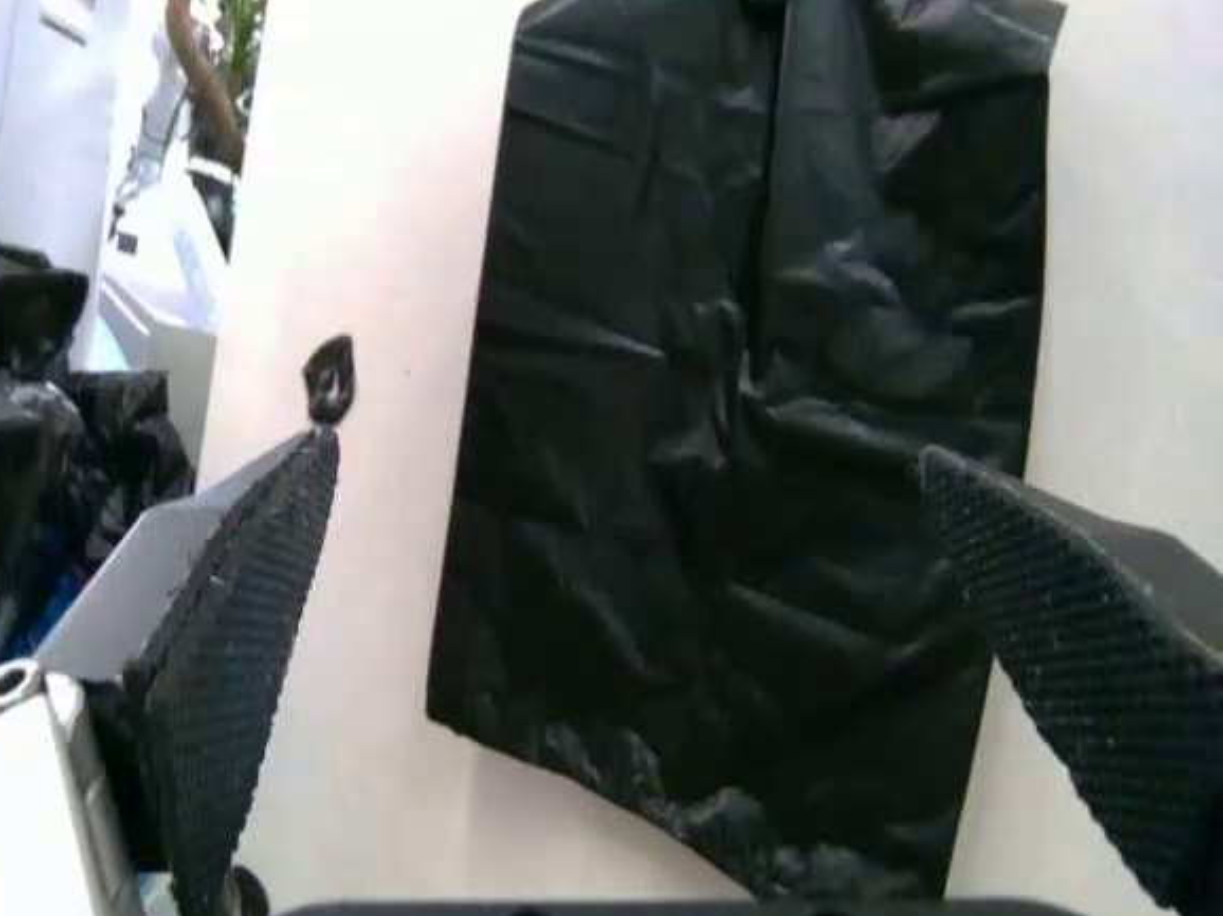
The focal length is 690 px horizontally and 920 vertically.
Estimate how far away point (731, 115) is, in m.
0.421
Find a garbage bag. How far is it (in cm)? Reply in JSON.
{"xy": [764, 280], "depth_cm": 40.6}
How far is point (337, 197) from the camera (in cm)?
65.3
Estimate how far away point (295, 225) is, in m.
0.682
